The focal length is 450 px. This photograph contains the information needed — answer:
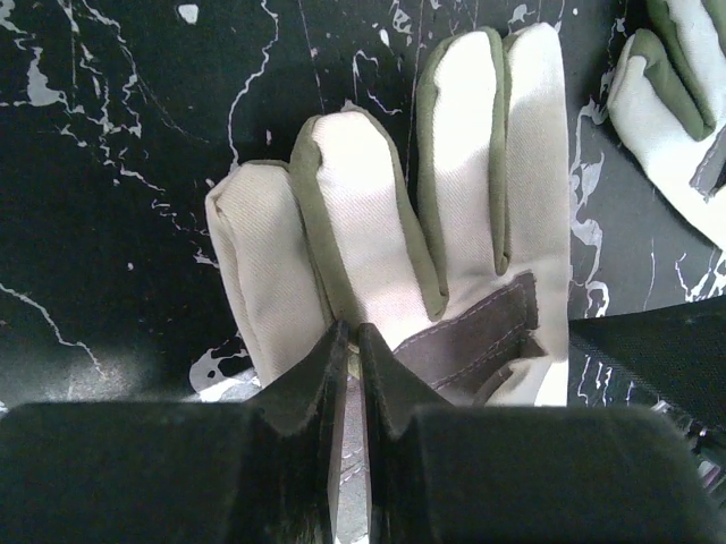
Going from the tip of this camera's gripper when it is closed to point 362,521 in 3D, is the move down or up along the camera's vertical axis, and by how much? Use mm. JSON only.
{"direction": "down", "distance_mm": 88}

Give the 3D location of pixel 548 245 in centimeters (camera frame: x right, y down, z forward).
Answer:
(8.0, -1.3, 18.2)

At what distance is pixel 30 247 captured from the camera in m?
0.103

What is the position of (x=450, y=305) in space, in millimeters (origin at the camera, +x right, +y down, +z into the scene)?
(36, 11, 164)

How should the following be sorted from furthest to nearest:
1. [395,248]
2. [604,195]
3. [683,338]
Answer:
[604,195], [683,338], [395,248]

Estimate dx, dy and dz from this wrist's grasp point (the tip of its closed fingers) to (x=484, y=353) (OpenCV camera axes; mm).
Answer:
(55, 14, 36)

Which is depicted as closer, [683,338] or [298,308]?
[298,308]

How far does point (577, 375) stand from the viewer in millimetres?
249

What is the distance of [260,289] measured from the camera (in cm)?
12.3

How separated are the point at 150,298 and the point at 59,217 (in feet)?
0.097

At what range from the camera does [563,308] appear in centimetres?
20.2

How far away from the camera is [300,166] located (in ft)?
0.377

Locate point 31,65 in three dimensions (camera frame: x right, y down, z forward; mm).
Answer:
(-68, -45, 93)

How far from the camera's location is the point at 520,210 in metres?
0.165

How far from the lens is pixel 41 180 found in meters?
0.100

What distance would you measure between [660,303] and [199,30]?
28.9 centimetres

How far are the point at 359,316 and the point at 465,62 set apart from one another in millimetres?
83

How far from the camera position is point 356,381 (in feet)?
0.505

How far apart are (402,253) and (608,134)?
0.399ft

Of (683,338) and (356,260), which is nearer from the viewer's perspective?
(356,260)

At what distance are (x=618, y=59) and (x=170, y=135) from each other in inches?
7.00

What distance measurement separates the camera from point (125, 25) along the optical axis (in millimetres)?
98

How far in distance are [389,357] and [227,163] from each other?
0.067 m

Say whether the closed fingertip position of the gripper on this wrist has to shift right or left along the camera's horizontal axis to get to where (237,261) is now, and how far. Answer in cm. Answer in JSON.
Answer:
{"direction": "left", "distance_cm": 3.0}

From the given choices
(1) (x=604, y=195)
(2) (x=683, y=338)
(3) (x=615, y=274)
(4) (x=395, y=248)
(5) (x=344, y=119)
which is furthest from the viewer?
(3) (x=615, y=274)

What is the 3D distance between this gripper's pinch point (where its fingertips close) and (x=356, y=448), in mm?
52
